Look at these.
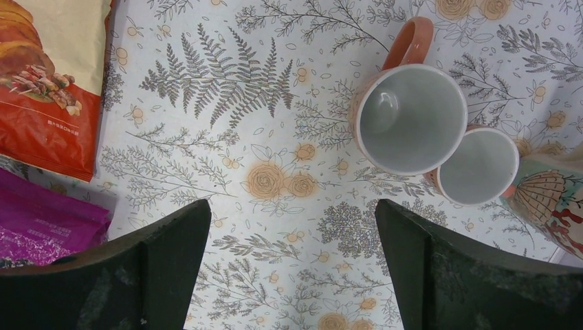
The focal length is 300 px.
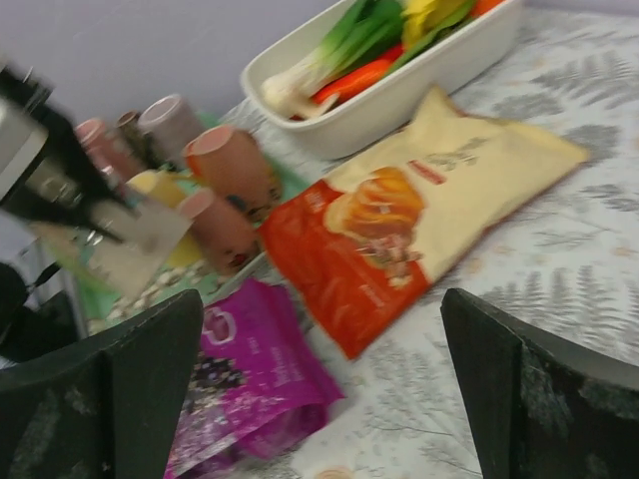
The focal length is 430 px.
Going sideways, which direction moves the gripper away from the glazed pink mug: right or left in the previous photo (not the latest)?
left
